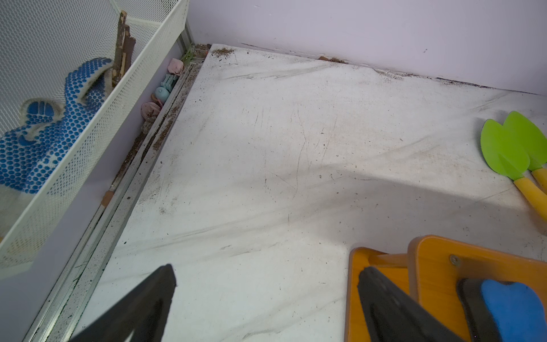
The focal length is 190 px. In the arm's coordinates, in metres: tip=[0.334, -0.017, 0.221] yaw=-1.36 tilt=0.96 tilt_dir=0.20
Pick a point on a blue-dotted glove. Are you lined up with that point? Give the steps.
Blue-dotted glove: pixel (44, 142)
Going straight down, the gripper lands at: (267, 277)
Gap right in the picture ~ -0.237 m
Gap up in the picture ~ 0.118 m
Picture right, in the arm's axes = (cos(yaw), sin(yaw)) = (cos(-1.36), sin(-1.36)) = (0.209, -0.978)
Picture up, in the arm's axes = (-sin(yaw), cos(yaw)) = (0.978, 0.209)
Move = gap right * picture right + gap up * picture up = -0.237 * (0.209, -0.978) + 0.118 * (0.978, 0.209) = (0.066, 0.256) m
New position = tip + move = (0.334, -0.017) + (0.066, 0.256) = (0.400, 0.239) m
Length of the move = sqrt(0.066**2 + 0.256**2) = 0.264 m
Lined up (within 0.02 m)? 0.264 >= 0.02, so no
